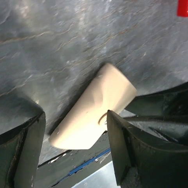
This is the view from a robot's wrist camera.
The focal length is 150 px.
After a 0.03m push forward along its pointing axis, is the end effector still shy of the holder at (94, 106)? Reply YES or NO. NO
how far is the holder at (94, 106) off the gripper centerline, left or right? Should be 0.8in right.
